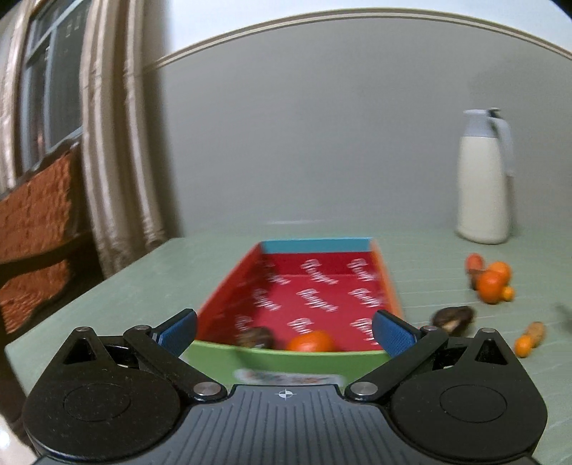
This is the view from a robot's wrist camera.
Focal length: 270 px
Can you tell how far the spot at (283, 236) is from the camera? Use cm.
Somewhere near 66.7 centimeters.
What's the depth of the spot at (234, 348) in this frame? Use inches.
Depth: 6.8 inches.
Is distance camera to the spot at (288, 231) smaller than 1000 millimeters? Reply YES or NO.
YES
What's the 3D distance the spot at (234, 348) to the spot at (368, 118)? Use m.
Somewhere around 0.547 meters.
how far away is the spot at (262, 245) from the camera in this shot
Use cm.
The depth is 39.6 centimeters.
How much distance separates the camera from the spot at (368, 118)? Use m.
Estimated at 0.527 meters.
